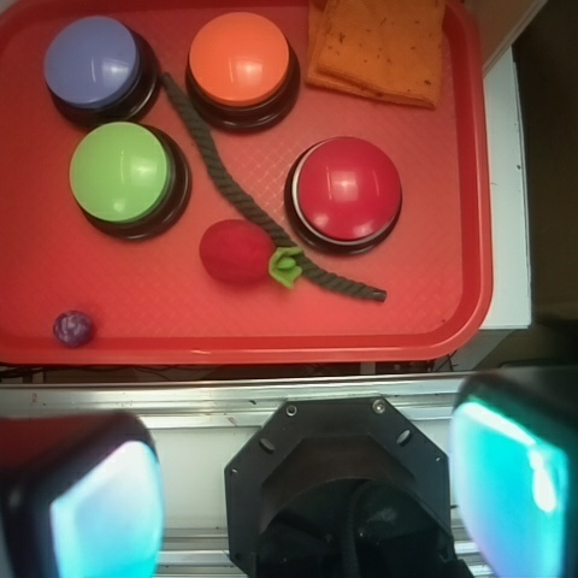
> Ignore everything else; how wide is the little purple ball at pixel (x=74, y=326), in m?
0.027
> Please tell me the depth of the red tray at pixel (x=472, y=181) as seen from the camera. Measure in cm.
30.2
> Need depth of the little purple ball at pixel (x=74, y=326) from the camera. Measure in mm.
274
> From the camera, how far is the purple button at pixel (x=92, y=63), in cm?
26.7
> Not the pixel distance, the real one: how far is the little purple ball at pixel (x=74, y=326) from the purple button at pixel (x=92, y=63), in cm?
18.7
